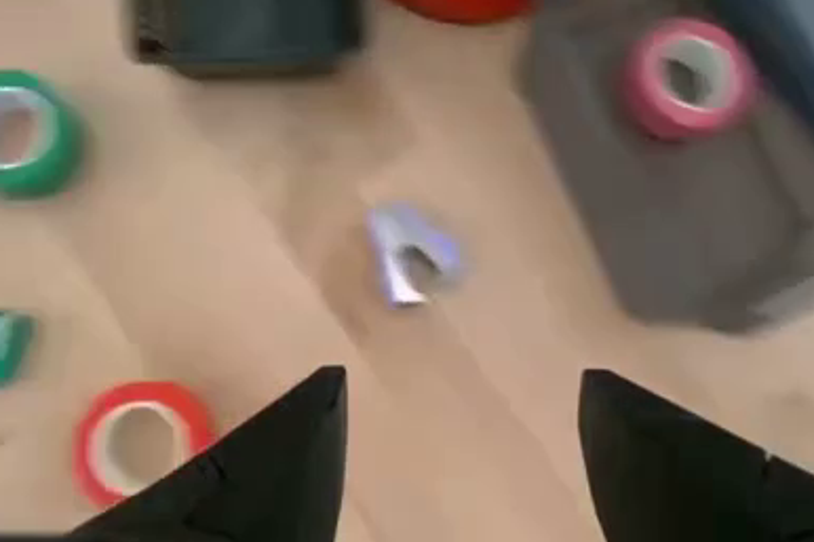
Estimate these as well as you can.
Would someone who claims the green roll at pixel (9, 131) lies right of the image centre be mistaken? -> yes
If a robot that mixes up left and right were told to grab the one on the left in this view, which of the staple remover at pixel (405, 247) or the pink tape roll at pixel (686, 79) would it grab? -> the pink tape roll
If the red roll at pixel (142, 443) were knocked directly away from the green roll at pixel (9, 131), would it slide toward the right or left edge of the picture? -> right
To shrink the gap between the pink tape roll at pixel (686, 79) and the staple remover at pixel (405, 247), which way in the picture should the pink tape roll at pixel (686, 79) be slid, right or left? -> left
